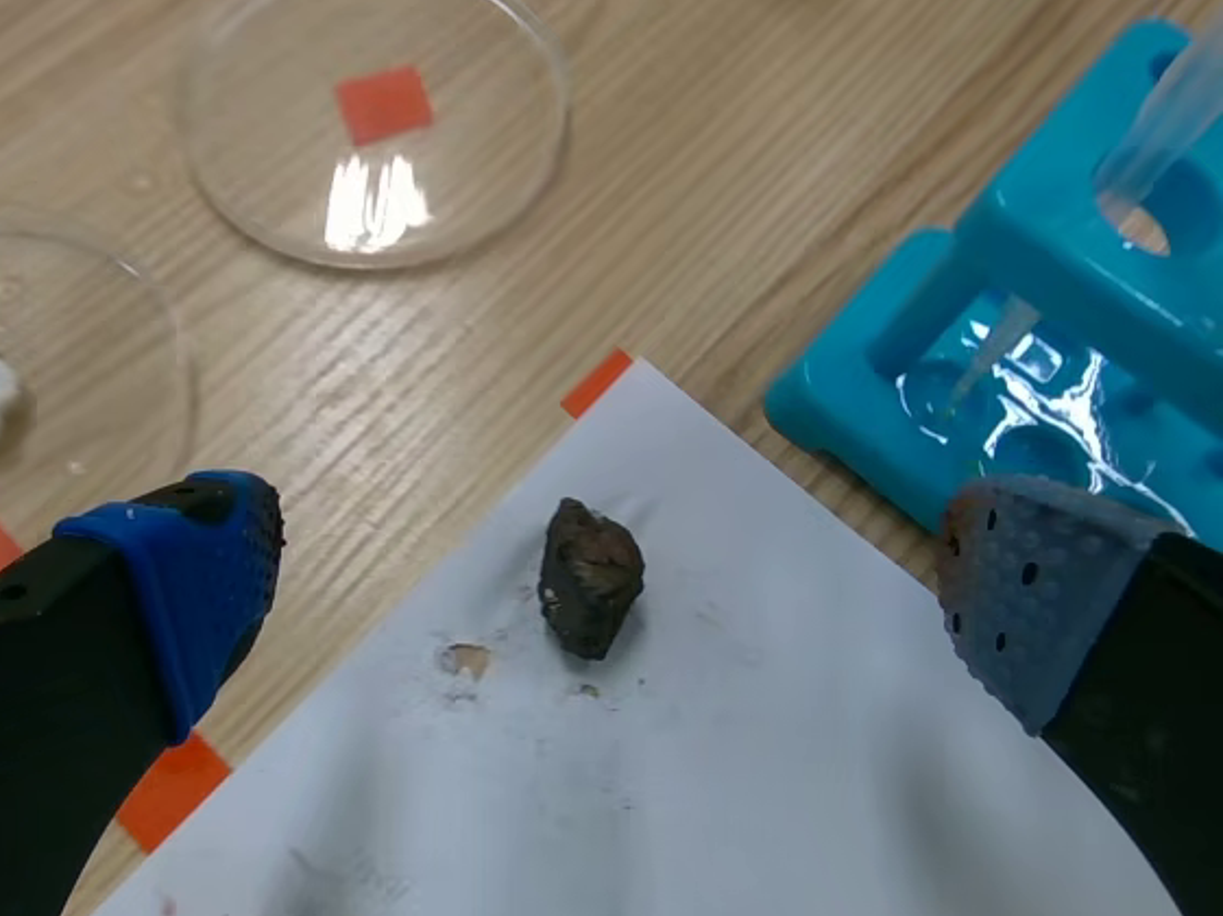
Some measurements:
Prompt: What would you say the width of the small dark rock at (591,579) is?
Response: Looks like 1.8cm.

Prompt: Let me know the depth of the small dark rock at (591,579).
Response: Approximately 14.9cm.

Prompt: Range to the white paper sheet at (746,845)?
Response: That's 15.4cm.

